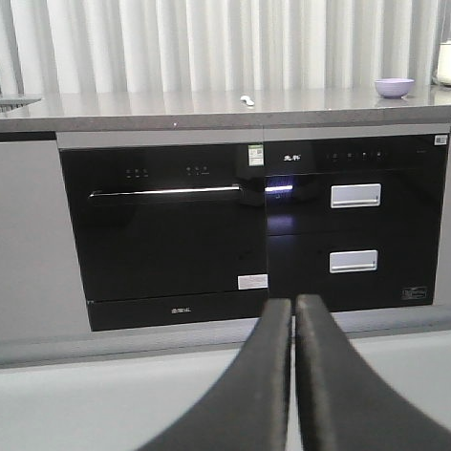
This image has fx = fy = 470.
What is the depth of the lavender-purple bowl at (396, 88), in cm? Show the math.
Physical size ≈ 11.6 cm
Edges: (375, 88), (411, 88)
Apparent size = 411 − 375 = 36 px
Distance = focal length × physical size ÷ apparent size = 470 × 11.6 ÷ 36 = 151.4 cm
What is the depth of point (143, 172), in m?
1.398
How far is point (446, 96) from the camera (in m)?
1.640
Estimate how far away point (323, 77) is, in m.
1.974
